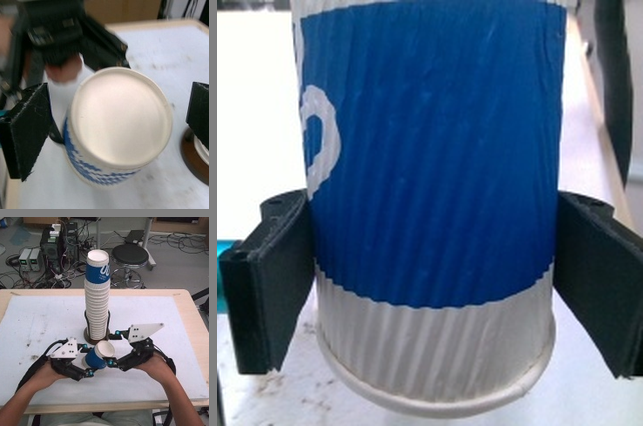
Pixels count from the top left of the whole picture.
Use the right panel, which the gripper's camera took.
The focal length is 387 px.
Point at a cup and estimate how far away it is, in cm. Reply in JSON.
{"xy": [429, 178], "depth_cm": 7.2}
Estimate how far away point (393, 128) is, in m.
0.070
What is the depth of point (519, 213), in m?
0.077
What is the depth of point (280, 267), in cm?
7.8
